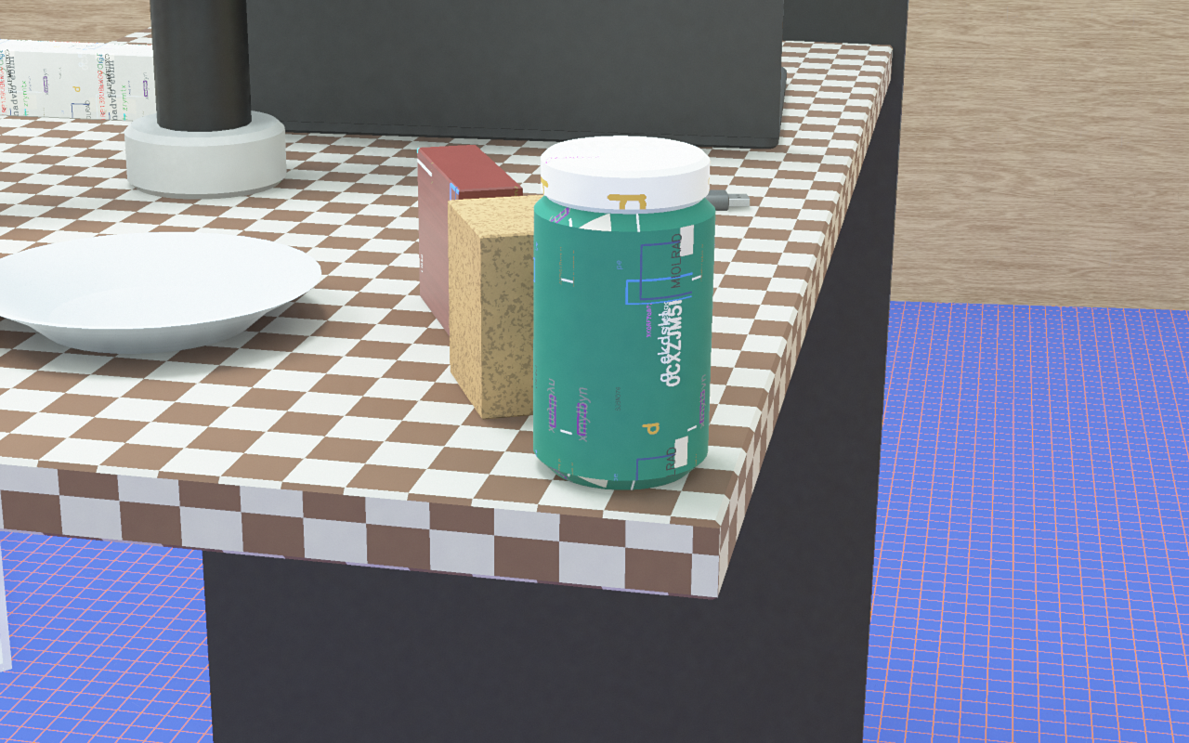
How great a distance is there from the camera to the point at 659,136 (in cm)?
124.4

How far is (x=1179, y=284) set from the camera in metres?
4.114

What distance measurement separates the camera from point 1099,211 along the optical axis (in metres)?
4.077

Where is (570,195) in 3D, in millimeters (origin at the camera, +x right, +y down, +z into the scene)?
(-8, -60, 672)

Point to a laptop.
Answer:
(522, 69)

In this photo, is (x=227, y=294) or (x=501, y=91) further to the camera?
(x=501, y=91)

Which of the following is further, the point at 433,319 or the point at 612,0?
the point at 612,0

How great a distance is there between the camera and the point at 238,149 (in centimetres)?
109.6

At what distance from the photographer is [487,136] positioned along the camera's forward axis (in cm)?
125.7

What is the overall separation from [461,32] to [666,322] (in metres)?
0.583

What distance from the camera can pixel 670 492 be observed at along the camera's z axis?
2.301 ft

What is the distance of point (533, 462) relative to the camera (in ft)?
2.385

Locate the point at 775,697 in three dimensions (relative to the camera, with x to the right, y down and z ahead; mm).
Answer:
(168, 302, 1833)

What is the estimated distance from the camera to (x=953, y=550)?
294.6cm

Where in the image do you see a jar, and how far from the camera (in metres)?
[622, 311], 0.675 metres

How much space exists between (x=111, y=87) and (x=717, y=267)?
0.508 meters

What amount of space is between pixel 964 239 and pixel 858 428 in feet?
8.087

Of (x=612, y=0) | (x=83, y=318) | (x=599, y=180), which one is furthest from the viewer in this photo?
(x=612, y=0)

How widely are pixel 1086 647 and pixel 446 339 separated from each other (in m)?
1.960
